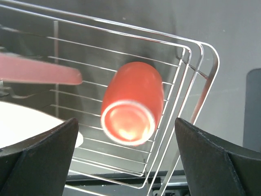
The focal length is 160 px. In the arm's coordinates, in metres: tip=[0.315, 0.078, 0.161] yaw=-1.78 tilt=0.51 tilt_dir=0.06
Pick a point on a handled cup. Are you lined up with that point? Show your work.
Handled cup: pixel (132, 104)
Where the gripper would land: (128, 113)
Gap right in the image ≈ 0.004 m
Gap up in the image ≈ 0.011 m
Image right, in the arm's axes = (cos(yaw), sin(yaw)) = (cos(-1.78), sin(-1.78)) = (-0.208, -0.978)
Image up, in the arm's axes = (-sin(yaw), cos(yaw)) = (0.978, -0.208)
Move = gap right * image right + gap up * image up = 0.004 * (-0.208, -0.978) + 0.011 * (0.978, -0.208) = (0.010, -0.006) m
Target = tip + move = (0.315, 0.078) + (0.010, -0.006) = (0.325, 0.072) m
Distance to move = sqrt(0.010^2 + (-0.006)^2) = 0.012 m
Lined up (within 0.02 m)? 0.012 < 0.02, so yes
